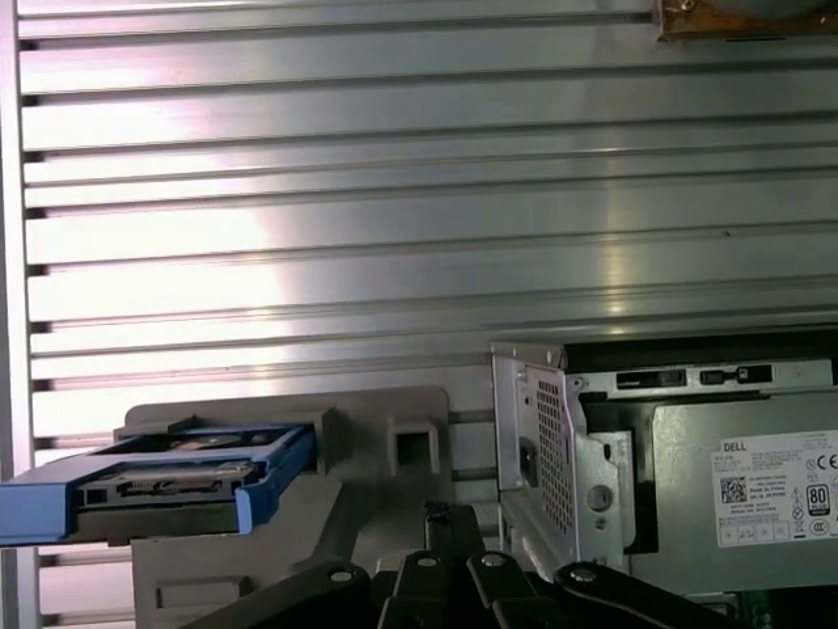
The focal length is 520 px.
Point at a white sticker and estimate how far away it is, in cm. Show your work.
Location: (775, 484)
Opposite edges: (773, 435), (781, 541)
Apparent size = √((781 − 773)² + (541 − 435)²) = 106 px
Real size ≈ 4.2 cm
Distance from the camera = focal length × real size ÷ apparent size = 520 × 4.2 ÷ 106 = 20.6 cm
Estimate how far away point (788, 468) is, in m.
0.203
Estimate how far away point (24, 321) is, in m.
0.353
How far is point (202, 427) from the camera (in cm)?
34.7
